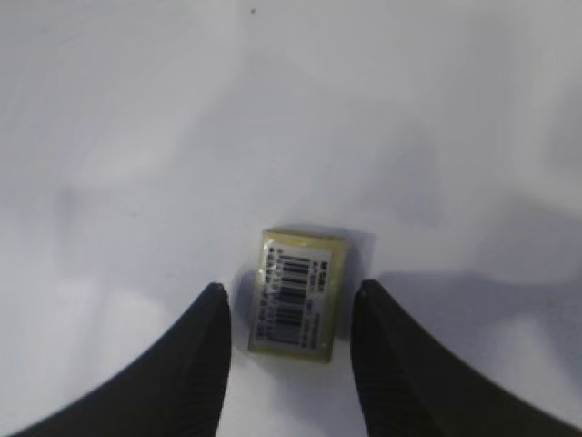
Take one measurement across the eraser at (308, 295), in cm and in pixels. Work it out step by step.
Real span ≈ 2.1 cm
Endpoints: (255, 286), (338, 300)
Apparent span = √((338 - 255)² + (300 - 286)²) = 84 px
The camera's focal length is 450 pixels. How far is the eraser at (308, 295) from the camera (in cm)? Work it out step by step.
Distance = focal length × real span / apparent span = 450 × 2.1 / 84 = 11.2 cm
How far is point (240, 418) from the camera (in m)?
0.127
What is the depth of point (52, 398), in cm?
13.4
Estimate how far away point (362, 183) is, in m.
0.120
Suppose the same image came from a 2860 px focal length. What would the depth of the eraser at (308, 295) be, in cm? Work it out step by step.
Distance = focal length × real span / apparent span = 2860 × 2.1 / 84 = 71.5 cm
